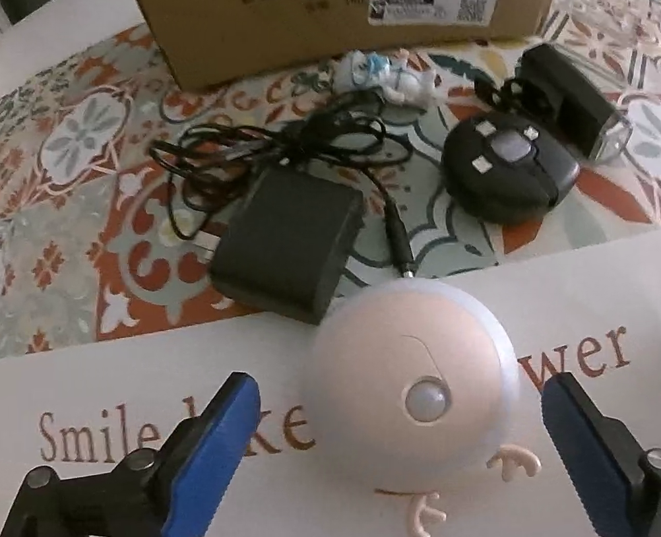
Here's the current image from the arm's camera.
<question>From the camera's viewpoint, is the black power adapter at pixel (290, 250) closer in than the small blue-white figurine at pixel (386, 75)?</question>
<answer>Yes.</answer>
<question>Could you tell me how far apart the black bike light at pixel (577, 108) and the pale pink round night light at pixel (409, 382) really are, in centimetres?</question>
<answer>~15.1 cm.</answer>
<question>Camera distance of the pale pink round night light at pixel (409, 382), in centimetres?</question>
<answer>~11.0 cm.</answer>
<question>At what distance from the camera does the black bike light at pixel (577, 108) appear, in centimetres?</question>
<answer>~15.5 cm.</answer>
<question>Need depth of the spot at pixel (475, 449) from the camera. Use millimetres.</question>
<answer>~104 mm.</answer>
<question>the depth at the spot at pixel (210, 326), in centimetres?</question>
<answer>~16.3 cm.</answer>
